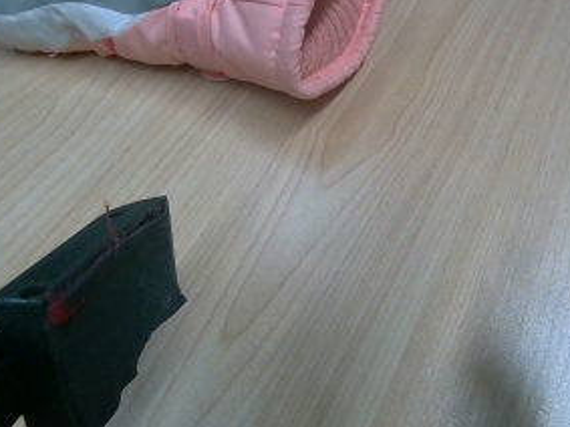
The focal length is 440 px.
How far back from the lens is the point at (107, 176)? Answer in cm. A rough figure will do. Reply in plain English.
Answer:
The estimated depth of the point at (107, 176) from the camera is 17 centimetres.
How far back from the lens is the point at (89, 97)? Answer in cm. A rough figure will do. Reply in plain English.
Answer:
The estimated depth of the point at (89, 97) from the camera is 20 centimetres.
How far back from the lens is the point at (246, 425)? Answer in cm. A rough figure will do. Reply in plain English.
Answer:
The estimated depth of the point at (246, 425) from the camera is 12 centimetres.
How far back from the lens is the point at (266, 339)? Answer in cm. A rough figure will do. Reply in plain English.
Answer:
The estimated depth of the point at (266, 339) from the camera is 13 centimetres.
How far back from the lens is the point at (472, 141)? Answer in cm. A rough figure will do. Reply in plain English.
Answer:
The estimated depth of the point at (472, 141) from the camera is 15 centimetres.
